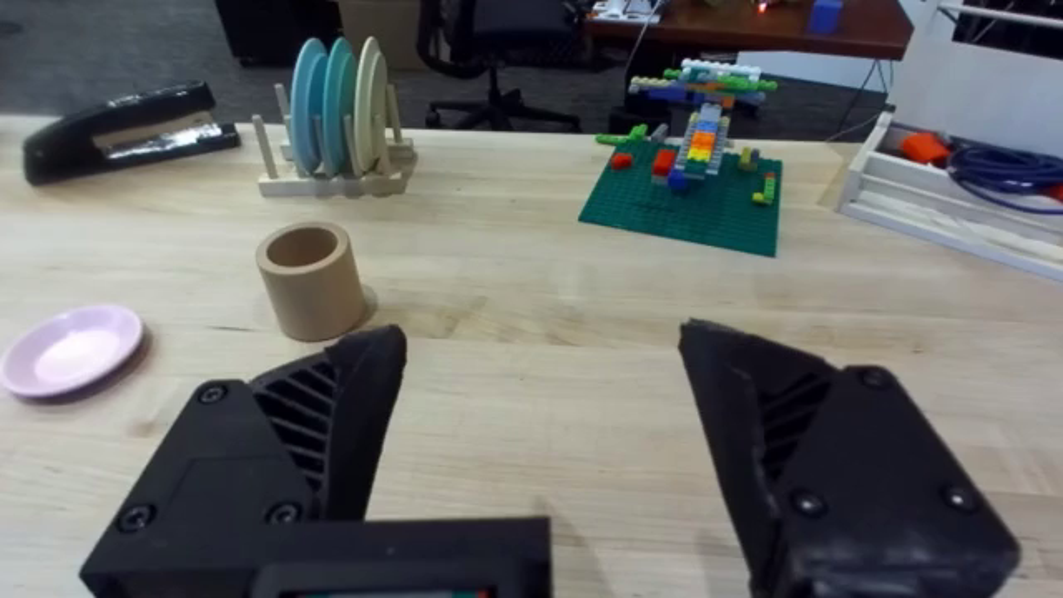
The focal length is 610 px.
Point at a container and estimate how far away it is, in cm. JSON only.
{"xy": [308, 278], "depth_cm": 37.3}
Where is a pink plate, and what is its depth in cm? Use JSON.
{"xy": [70, 351], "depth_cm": 39.1}
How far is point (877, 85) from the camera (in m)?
2.85
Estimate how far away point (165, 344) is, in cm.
40.2
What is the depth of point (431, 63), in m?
2.06
